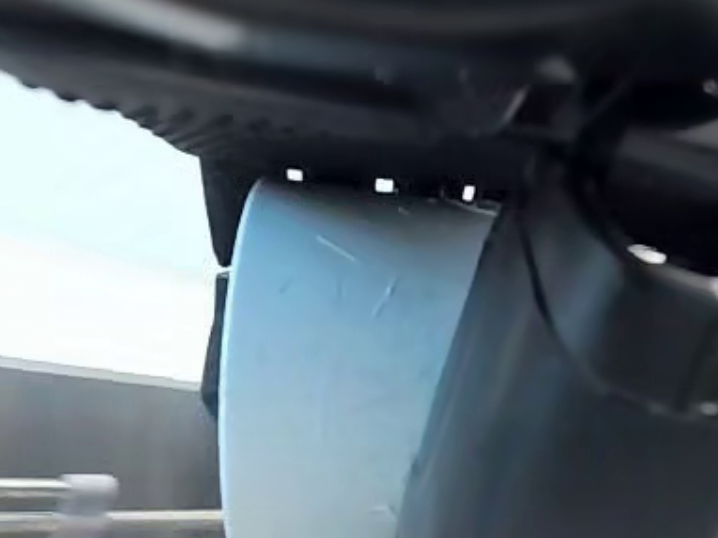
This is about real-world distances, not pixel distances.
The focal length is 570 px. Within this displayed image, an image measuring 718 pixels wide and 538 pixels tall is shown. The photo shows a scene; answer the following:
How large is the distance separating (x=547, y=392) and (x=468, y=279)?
0.097ft

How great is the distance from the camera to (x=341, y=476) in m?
0.085

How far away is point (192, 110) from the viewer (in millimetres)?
70

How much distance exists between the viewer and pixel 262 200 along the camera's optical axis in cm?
9.3

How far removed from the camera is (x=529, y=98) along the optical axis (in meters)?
0.058

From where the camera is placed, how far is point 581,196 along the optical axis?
0.057 metres

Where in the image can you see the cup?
(322, 390)

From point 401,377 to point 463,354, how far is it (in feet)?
0.055

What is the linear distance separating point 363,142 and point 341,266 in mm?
20

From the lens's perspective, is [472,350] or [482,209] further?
[482,209]

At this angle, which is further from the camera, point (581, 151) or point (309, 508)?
point (309, 508)

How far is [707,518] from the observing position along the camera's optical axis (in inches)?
2.32

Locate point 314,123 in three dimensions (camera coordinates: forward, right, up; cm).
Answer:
(6.8, -0.5, 1.7)

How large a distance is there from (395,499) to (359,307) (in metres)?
0.030

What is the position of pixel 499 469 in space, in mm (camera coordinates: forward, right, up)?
(63, 16, -23)

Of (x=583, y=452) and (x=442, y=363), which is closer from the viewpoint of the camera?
(x=583, y=452)

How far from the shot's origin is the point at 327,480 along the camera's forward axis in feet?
0.279

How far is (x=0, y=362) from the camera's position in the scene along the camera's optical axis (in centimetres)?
39.5
